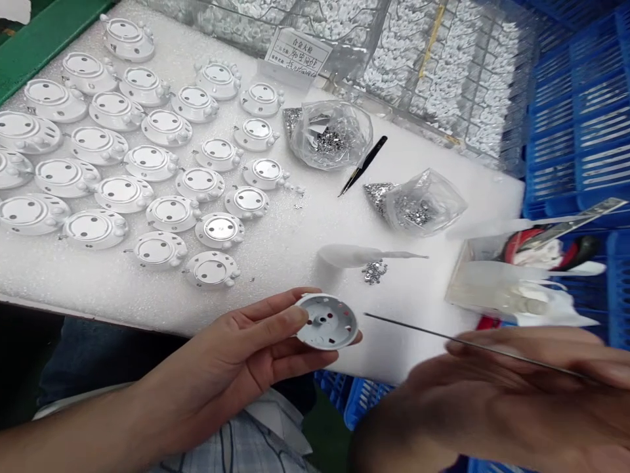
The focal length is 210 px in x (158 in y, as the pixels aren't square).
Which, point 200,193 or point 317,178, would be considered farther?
point 317,178

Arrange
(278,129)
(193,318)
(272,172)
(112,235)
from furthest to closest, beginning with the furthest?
(278,129), (272,172), (193,318), (112,235)

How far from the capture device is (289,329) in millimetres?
127

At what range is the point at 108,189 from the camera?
13.0 centimetres

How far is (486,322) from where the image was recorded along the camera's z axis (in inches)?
11.69

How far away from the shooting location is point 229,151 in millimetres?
181

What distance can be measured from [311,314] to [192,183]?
169 millimetres

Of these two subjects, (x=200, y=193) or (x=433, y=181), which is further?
(x=433, y=181)

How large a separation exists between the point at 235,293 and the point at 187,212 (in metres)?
0.104

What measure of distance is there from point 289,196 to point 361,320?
18.4 centimetres

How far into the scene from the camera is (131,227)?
0.484ft

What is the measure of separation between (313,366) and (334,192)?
208mm

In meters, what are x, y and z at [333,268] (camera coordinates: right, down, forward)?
(0.017, 0.044, 0.226)

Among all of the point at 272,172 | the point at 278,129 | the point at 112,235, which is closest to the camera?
the point at 112,235

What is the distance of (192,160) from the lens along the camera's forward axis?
0.596ft

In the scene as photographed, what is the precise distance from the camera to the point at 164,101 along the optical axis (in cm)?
17.3

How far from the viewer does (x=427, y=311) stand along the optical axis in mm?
272

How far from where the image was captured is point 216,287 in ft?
0.535

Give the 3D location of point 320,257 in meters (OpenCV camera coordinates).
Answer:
(0.005, 0.028, 0.222)

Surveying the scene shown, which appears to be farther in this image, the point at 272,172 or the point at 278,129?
the point at 278,129

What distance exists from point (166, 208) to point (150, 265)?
0.063m

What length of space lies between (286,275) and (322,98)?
0.283 metres

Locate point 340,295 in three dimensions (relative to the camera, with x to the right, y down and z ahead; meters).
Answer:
(0.024, 0.079, 0.223)
